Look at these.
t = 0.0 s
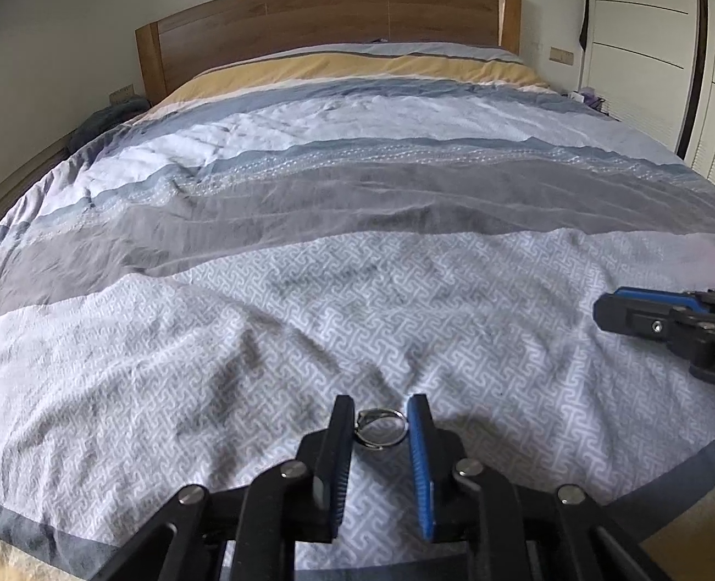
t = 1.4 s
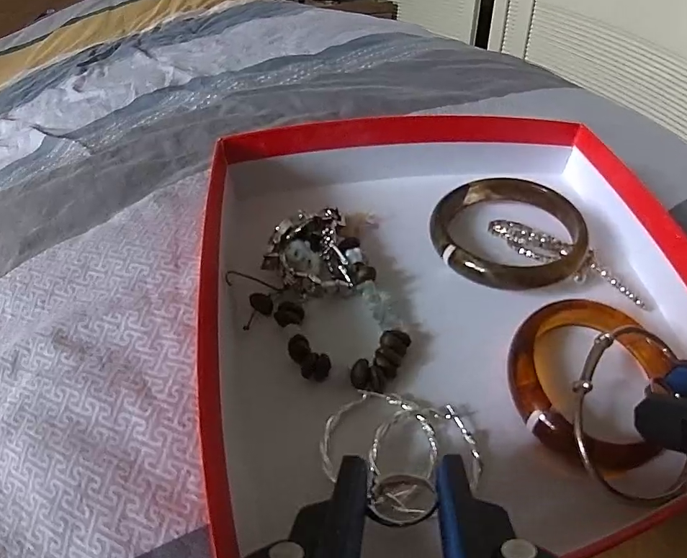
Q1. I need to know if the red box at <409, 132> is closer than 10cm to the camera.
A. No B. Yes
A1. A.

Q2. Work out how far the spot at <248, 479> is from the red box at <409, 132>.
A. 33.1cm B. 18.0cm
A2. B.

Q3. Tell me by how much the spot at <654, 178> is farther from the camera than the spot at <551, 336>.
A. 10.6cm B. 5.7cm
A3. A.

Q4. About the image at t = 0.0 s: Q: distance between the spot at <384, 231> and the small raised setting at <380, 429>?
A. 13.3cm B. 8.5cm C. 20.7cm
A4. A.

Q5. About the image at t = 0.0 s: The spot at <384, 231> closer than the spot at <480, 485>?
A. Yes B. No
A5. B.

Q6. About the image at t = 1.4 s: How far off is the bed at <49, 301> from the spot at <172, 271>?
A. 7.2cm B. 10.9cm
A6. A.

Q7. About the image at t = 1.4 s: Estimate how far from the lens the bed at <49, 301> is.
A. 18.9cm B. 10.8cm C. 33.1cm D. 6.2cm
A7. A.

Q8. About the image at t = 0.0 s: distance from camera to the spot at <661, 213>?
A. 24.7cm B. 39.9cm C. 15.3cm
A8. A.

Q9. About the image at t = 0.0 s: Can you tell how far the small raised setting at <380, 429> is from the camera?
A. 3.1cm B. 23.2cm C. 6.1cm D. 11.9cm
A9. D.

